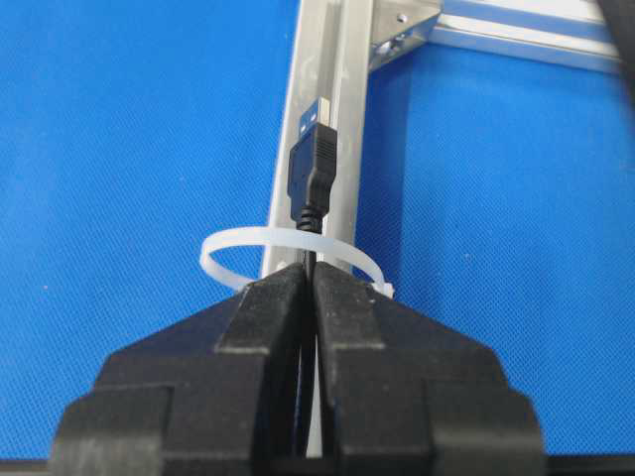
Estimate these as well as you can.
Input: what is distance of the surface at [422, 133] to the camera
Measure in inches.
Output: 10.5 inches
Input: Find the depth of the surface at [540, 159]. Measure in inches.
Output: 10.6 inches
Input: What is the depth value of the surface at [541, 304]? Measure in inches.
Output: 9.5 inches
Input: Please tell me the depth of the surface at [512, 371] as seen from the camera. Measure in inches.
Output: 9.1 inches
